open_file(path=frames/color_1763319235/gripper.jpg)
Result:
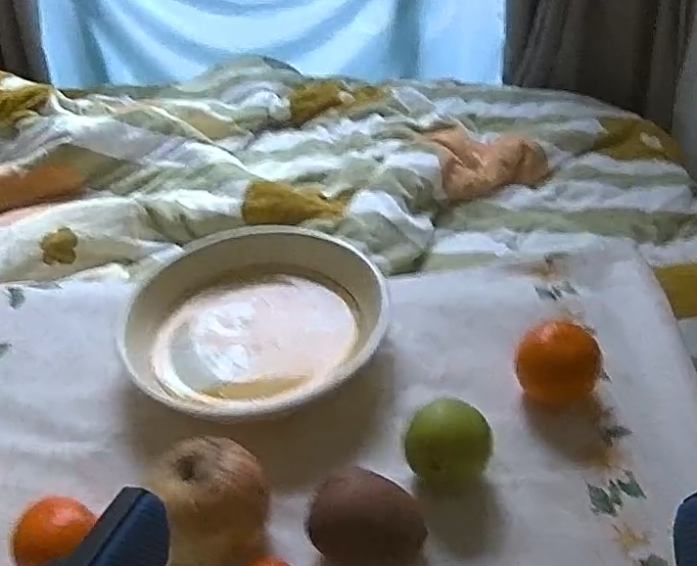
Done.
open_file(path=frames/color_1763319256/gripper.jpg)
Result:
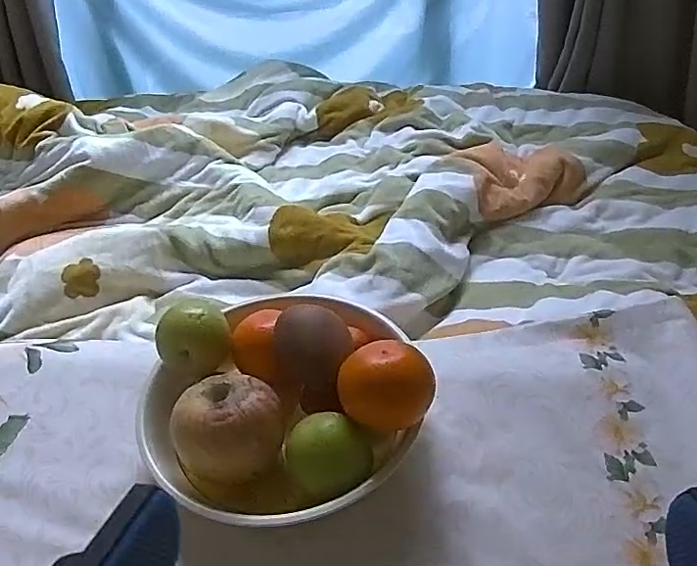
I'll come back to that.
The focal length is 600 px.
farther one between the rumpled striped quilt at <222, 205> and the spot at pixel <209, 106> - the spot at pixel <209, 106>
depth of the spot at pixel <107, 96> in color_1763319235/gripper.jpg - 138.6 cm
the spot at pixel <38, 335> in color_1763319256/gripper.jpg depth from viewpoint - 80.6 cm
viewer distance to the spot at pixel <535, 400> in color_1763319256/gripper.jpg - 41.2 cm
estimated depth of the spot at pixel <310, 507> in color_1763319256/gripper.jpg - 35.4 cm
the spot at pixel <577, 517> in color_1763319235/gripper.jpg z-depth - 31.4 cm
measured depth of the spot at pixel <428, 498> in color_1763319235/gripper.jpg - 33.3 cm
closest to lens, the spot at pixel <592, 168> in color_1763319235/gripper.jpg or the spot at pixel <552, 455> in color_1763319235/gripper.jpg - the spot at pixel <552, 455> in color_1763319235/gripper.jpg
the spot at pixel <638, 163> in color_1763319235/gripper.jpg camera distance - 102.4 cm
